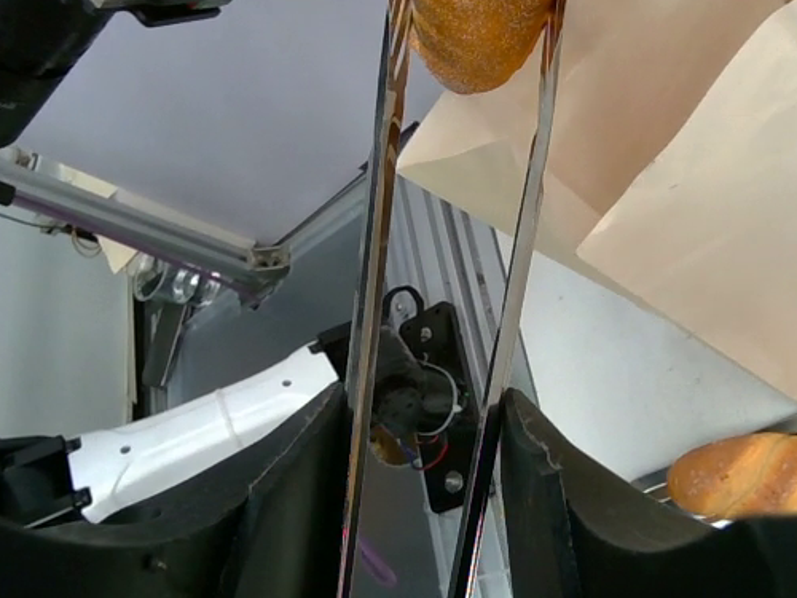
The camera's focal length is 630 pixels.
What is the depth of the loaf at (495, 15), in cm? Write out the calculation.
Physical size ≈ 3.4 cm
Edge pixels: (413, 15), (549, 15)
Size in the image = 549 − 413 = 136 px
Depth = focal length × physical size ÷ size in the image = 630 × 3.4 ÷ 136 = 15.8 cm
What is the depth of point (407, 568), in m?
0.593
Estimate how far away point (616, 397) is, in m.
0.503
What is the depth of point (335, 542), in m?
0.119
